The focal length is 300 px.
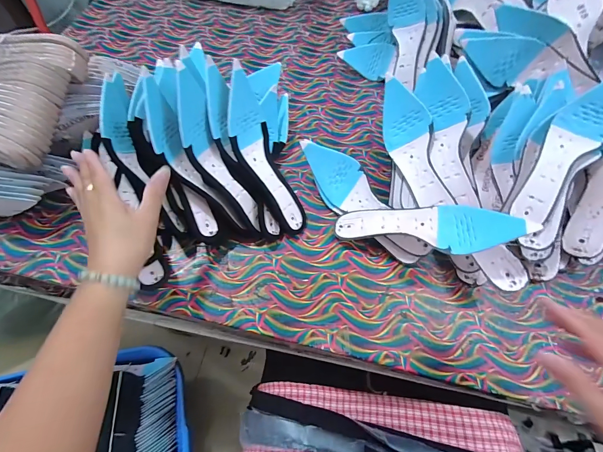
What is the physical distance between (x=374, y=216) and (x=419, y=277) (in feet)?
0.37

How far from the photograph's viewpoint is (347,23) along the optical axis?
0.64 m

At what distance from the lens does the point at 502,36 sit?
465 mm

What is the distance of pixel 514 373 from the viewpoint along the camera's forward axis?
1.353 feet

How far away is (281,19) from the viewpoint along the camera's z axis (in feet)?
2.33

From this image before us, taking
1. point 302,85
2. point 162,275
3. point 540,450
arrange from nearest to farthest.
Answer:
point 162,275 < point 302,85 < point 540,450

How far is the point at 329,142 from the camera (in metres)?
0.56

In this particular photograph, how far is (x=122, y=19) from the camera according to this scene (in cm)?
67.1

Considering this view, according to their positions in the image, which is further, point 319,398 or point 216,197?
point 319,398

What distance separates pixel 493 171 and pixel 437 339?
0.879ft

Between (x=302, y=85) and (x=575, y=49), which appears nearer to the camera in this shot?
(x=575, y=49)

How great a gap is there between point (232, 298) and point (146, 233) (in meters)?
0.15

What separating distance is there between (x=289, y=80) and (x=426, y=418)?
0.64m

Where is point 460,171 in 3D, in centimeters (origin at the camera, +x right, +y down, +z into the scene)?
(22.4, -7.6, 43.2)

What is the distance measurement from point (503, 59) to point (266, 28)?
1.613 feet

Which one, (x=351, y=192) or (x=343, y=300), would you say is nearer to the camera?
(x=343, y=300)

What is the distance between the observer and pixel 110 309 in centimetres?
29.6

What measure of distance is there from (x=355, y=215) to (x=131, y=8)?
28.62 inches

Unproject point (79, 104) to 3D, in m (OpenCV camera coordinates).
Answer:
(-0.344, -0.189, 0.455)

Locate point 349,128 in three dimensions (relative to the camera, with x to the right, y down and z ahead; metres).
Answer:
(0.091, -0.187, 0.577)

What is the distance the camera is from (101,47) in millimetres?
627

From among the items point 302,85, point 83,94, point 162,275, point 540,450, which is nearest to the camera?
point 162,275

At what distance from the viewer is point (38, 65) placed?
0.40 metres
